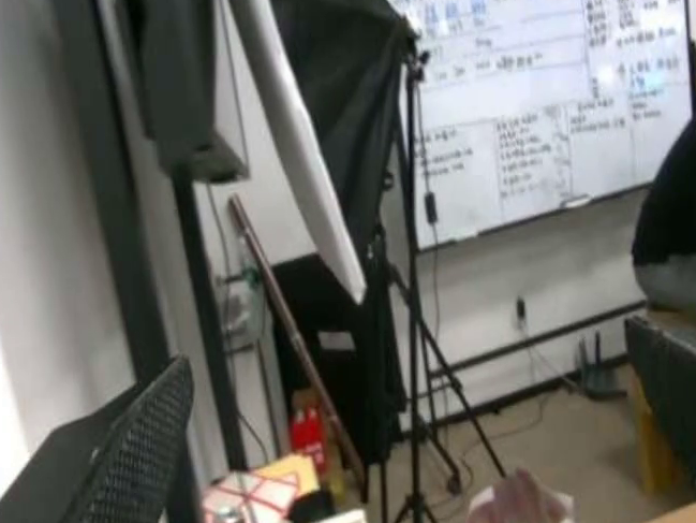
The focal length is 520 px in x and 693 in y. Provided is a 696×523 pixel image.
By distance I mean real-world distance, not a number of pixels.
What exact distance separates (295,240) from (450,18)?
3.423ft

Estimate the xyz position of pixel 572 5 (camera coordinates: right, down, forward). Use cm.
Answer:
(103.8, -88.3, 244.0)

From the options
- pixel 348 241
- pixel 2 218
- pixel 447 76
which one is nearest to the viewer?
pixel 2 218

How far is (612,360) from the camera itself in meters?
2.804

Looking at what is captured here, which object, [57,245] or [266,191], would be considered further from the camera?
[266,191]

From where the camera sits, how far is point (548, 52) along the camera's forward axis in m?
2.429

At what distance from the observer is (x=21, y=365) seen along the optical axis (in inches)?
19.29

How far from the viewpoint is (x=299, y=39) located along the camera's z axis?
1008mm

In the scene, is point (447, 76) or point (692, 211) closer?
point (692, 211)

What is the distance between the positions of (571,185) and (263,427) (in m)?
1.740

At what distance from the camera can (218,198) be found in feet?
8.073

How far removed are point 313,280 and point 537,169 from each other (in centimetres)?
112.9

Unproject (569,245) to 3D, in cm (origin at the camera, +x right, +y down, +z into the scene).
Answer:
(118.1, -6.1, 274.9)

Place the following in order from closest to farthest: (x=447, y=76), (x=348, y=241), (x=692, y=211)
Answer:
(x=348, y=241) → (x=692, y=211) → (x=447, y=76)

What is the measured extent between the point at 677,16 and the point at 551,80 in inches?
28.01

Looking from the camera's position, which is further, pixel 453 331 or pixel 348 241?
pixel 453 331

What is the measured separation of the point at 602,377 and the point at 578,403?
0.210m

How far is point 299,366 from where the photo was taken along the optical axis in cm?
261.8

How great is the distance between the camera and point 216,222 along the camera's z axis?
7.976ft

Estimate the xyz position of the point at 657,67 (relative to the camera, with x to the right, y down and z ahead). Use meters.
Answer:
(1.509, -0.707, 2.537)

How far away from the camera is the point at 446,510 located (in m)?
2.011

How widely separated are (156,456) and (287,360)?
2.552 meters

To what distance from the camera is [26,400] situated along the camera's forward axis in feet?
1.594
